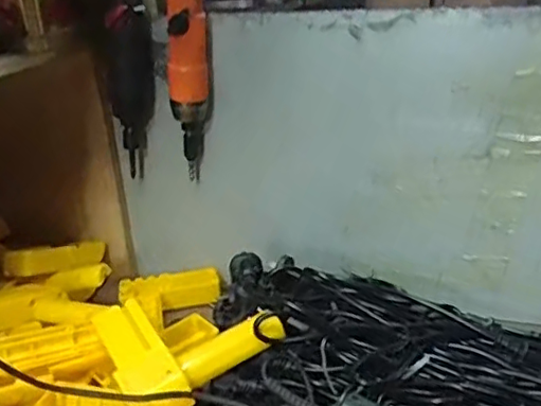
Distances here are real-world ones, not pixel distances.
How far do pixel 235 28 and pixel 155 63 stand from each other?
11.5 cm

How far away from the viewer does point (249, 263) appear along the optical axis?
62.5 cm

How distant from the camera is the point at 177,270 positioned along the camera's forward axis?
806mm

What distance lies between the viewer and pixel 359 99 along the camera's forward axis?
0.66m

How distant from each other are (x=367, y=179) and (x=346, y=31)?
160 mm

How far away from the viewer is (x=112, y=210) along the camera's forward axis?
788 millimetres

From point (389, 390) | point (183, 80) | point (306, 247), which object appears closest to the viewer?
point (389, 390)

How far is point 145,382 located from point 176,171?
0.29 metres

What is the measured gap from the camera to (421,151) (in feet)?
2.10

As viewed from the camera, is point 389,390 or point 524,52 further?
point 524,52

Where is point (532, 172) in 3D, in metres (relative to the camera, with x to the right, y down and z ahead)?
(0.259, -0.030, 0.611)

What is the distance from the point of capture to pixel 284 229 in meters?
0.73

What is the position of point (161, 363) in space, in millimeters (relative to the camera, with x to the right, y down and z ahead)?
(-89, 131, 515)

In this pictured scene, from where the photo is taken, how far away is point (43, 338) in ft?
1.86

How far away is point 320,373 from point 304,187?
0.24m

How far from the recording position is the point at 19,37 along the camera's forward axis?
1.937 feet

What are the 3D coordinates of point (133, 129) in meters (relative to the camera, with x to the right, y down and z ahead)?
(-0.154, -0.082, 0.710)

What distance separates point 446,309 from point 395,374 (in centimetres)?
9.3

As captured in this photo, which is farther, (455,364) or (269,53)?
(269,53)

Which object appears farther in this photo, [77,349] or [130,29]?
[130,29]

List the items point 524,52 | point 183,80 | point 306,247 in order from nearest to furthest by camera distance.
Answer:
point 524,52, point 183,80, point 306,247

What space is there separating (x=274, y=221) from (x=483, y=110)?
26.6 centimetres

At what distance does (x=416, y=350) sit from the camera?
544mm
